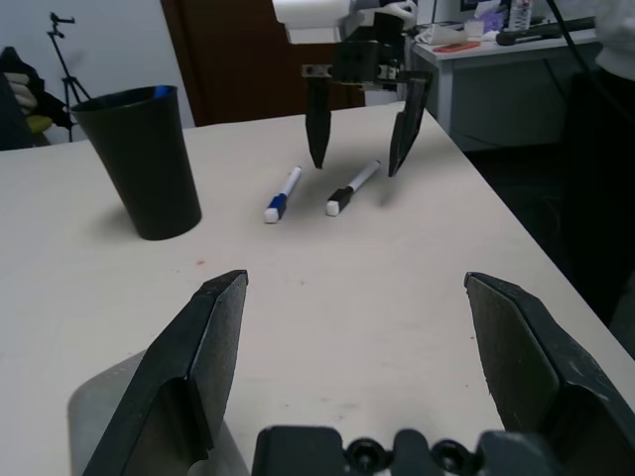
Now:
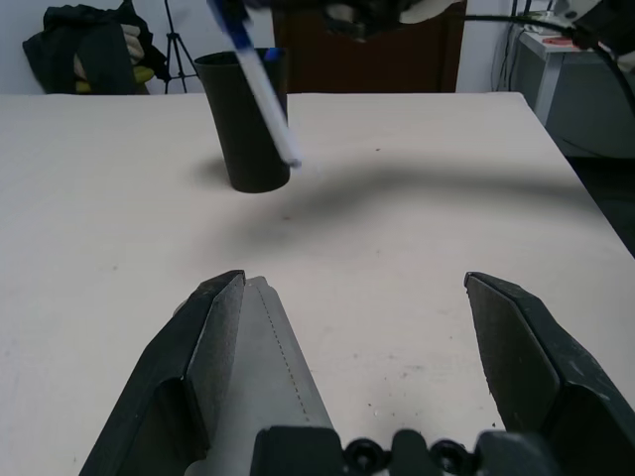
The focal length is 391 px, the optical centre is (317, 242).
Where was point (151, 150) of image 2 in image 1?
[46, 207]
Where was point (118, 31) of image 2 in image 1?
[2, 80]
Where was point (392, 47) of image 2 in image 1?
[298, 69]
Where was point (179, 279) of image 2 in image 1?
[82, 353]
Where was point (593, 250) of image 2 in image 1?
[504, 244]
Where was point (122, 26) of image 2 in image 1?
[6, 75]
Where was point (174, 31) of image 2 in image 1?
[69, 74]
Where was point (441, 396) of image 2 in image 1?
[380, 430]
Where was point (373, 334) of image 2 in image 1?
[303, 375]
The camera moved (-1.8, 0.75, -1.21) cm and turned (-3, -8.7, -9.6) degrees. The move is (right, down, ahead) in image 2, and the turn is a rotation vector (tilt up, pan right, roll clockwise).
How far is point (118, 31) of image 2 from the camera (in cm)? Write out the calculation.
Same point in image 1: (2, 80)
Lens distortion: small
With the camera's turn undone = (2, 80) rotated by (3, 8.7, 9.6) degrees = (113, 30)
Disparity in x = 113 - 118 = -5 px, too small to triangulate
Estimated depth ≈ 144.5 cm
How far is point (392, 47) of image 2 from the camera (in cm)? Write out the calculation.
Same point in image 1: (298, 69)
Lens distortion: small
With the camera's turn undone = (298, 69) rotated by (3, 8.7, 9.6) degrees = (390, 46)
Disparity in x = 390 - 392 = -2 px, too small to triangulate
Estimated depth ≈ 183.8 cm
